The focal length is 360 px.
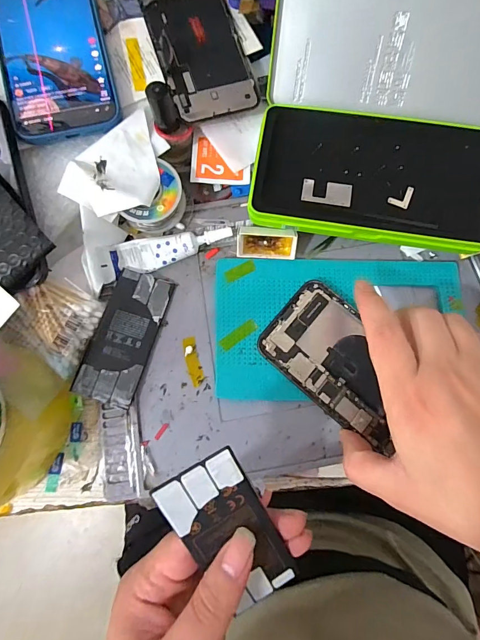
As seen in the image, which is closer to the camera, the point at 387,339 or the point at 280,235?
the point at 387,339

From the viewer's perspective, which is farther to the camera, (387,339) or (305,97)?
(305,97)

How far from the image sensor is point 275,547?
0.222m

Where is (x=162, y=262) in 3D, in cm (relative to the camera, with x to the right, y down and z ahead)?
(-6.4, -5.0, 29.3)

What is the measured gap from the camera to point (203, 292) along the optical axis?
296 mm

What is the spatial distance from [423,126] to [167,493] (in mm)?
324

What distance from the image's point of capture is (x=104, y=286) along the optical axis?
0.977 ft

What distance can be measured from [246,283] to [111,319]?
110mm

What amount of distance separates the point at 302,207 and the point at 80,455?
0.255 meters

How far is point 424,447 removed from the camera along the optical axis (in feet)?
0.626

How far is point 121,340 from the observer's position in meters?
0.281

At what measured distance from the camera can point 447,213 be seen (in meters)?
0.264

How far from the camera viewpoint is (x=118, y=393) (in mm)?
277

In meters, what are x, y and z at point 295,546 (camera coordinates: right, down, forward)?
(0.033, 0.131, 0.227)

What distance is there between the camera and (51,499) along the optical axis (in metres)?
0.284

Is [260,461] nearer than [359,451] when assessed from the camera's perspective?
No

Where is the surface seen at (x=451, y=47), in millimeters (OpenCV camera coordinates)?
(166, -214, 249)

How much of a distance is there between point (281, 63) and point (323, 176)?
0.331ft

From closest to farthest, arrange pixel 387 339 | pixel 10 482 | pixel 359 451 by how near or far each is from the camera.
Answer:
pixel 387 339, pixel 359 451, pixel 10 482

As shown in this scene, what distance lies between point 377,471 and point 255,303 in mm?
141

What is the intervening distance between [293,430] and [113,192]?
0.223 metres

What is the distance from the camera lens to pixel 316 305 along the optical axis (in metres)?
0.281

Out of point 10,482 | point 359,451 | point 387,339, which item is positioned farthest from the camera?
point 10,482
